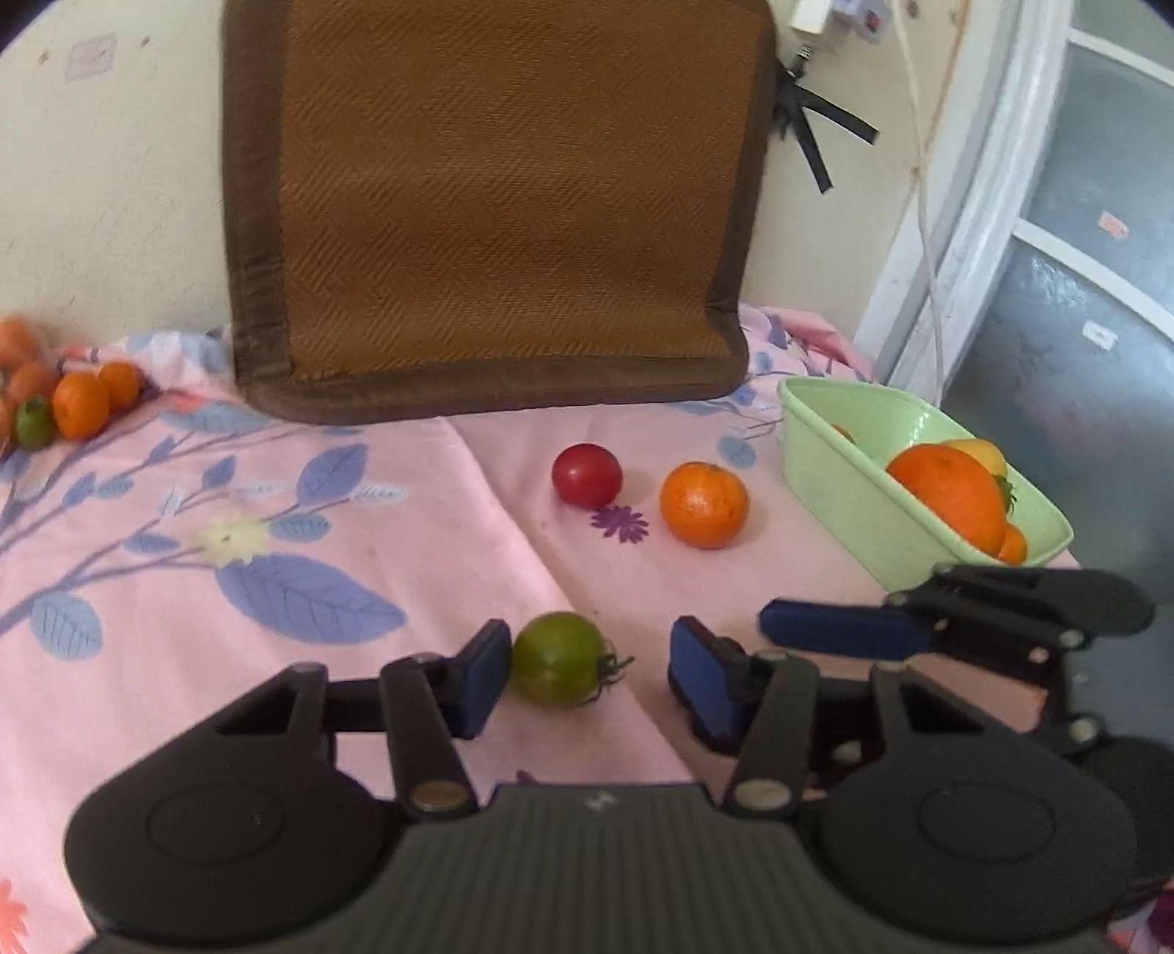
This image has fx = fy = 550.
the small orange @ (703, 498) z-depth ... 0.22 meters.
width (the green tomato @ (564, 660)) ... 0.03 meters.
the small orange @ (703, 498) est. width ... 0.04 meters.
more distant of the green tomato @ (564, 660) / the pink cloth @ (210, 544) ... The pink cloth.
the red tomato @ (588, 478) - width ... 0.03 meters.
